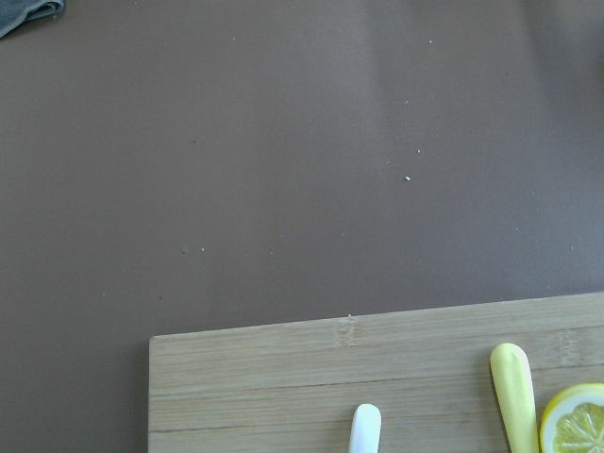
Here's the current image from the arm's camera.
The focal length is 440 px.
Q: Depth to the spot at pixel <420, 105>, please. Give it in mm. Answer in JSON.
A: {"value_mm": 344}
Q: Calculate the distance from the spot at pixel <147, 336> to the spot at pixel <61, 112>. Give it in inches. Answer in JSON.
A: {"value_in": 9}
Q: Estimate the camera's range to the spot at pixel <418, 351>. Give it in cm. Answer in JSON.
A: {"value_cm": 28}
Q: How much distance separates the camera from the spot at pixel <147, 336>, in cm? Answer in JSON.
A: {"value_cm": 33}
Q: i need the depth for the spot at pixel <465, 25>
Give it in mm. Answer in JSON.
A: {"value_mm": 355}
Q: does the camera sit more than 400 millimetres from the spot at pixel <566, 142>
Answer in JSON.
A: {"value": false}
